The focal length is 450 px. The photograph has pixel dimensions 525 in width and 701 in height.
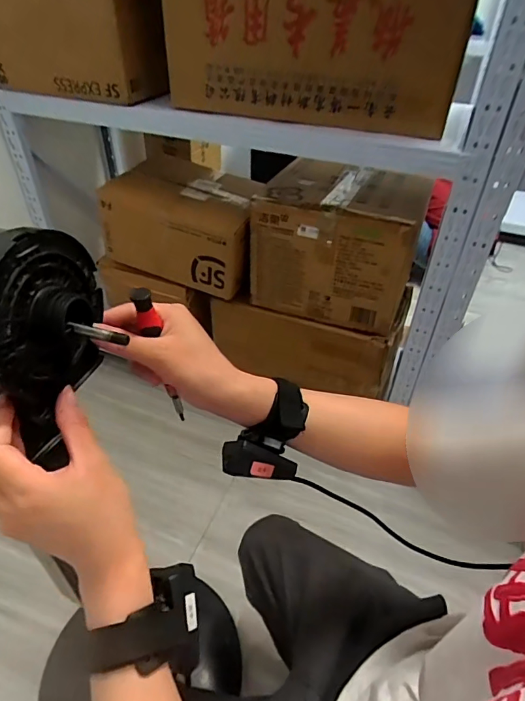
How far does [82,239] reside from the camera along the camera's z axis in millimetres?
1404

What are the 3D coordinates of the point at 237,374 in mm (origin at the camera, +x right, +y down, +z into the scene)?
(-22, 21, 391)

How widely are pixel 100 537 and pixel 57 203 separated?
4.129ft

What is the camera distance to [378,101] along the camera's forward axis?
880 mm

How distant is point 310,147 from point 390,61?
21.2cm

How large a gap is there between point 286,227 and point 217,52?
0.372m

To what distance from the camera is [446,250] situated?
3.102 ft

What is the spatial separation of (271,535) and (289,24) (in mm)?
899

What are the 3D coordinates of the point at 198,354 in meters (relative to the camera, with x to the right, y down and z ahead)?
(-0.053, 0.004, 0.373)

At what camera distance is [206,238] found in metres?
1.102

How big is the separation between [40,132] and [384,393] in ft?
3.770

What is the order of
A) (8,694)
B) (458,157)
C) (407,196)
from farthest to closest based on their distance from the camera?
(407,196)
(8,694)
(458,157)

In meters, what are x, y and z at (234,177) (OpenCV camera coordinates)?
(-0.083, -0.504, 1.312)

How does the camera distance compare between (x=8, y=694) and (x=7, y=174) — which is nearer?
(x=8, y=694)

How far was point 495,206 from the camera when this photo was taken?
87.1 centimetres

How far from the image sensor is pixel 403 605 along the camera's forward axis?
58.2cm

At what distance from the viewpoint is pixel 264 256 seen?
1.122 m

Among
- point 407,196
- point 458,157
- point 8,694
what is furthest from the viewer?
point 407,196

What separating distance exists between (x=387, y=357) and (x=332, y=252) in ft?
1.047

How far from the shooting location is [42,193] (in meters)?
1.283

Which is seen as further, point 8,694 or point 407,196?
point 407,196

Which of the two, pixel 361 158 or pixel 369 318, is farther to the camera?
pixel 369 318

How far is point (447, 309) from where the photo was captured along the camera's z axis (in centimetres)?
103.7
